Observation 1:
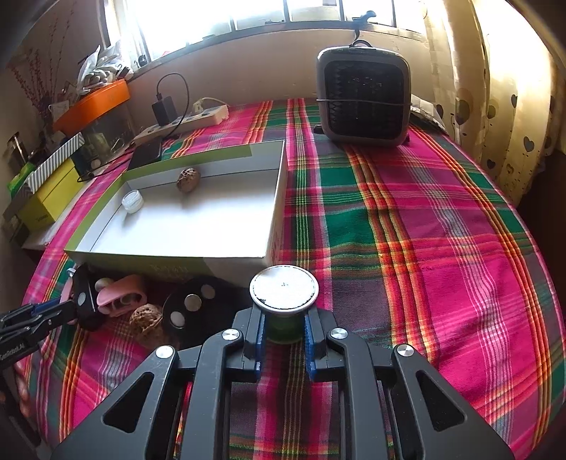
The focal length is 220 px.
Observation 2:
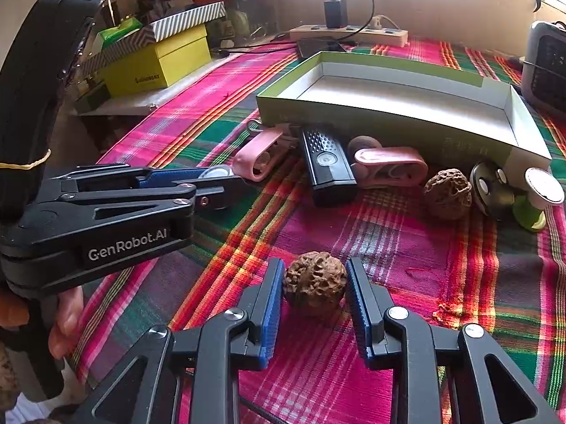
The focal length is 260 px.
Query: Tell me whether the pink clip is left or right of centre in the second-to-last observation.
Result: left
